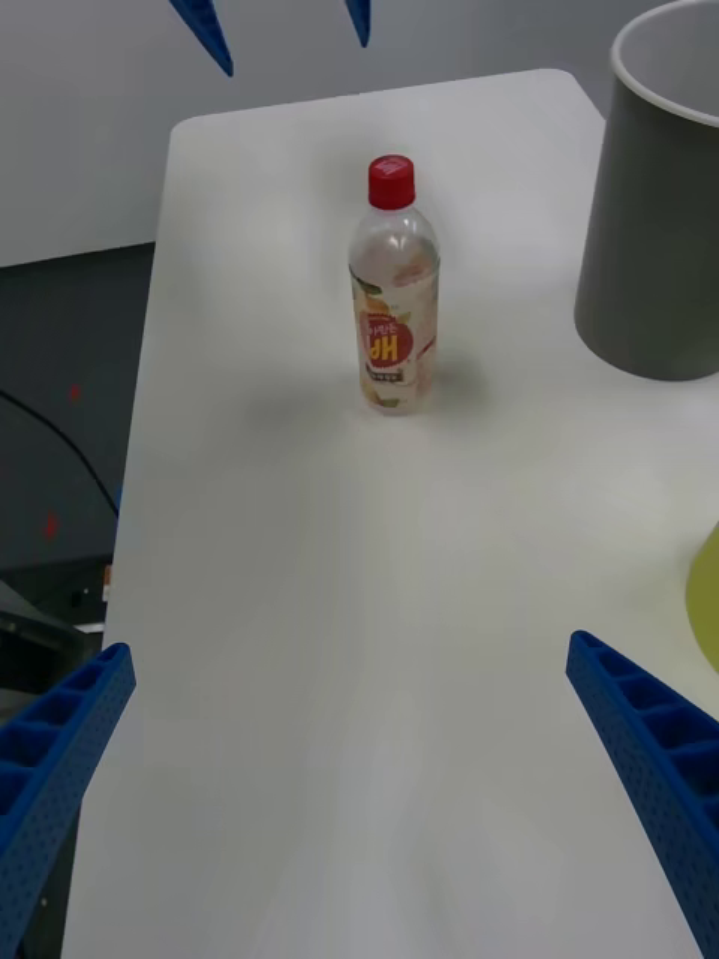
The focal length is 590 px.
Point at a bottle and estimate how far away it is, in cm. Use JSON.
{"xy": [393, 307], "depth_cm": 41.2}
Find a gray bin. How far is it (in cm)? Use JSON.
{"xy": [659, 197], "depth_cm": 41.5}
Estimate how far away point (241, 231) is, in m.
0.665
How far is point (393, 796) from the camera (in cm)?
35.2
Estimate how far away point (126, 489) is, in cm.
47.4
